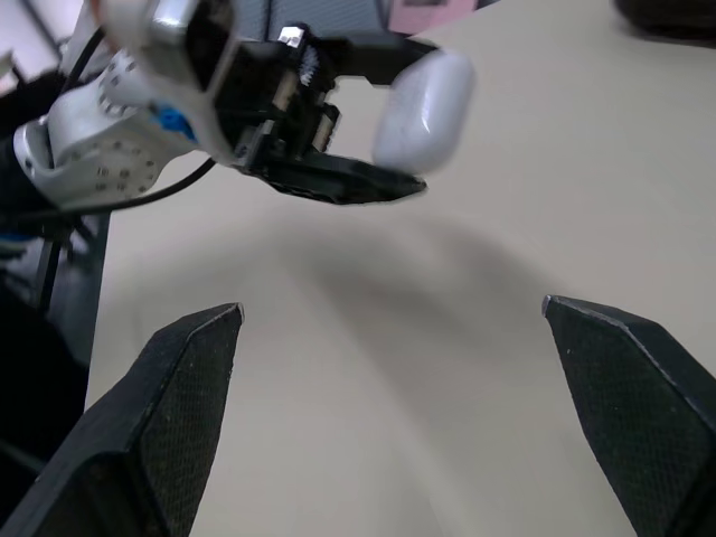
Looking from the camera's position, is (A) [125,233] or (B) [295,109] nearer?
(B) [295,109]

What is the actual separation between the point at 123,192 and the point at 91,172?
0.023m

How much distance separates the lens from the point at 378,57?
22.5 cm

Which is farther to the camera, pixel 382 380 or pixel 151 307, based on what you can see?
pixel 151 307

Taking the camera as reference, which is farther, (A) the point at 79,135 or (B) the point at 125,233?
(B) the point at 125,233

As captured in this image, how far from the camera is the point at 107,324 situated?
0.347 metres

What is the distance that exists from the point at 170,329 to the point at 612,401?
80 mm

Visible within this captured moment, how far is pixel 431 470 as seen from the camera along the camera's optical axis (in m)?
0.194

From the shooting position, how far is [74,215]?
28.9cm

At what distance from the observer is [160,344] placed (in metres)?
0.074

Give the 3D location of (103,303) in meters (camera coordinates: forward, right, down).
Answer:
(0.371, -0.219, 0.029)

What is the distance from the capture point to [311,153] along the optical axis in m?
0.216

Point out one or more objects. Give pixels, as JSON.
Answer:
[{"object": "case", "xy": [423, 106]}]

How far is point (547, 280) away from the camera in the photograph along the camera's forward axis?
0.260m

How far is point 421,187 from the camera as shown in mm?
207

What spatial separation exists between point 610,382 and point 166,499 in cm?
7.6

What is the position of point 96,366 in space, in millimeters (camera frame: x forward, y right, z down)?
(316, -192, 71)

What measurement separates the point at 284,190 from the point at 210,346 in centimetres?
17.1
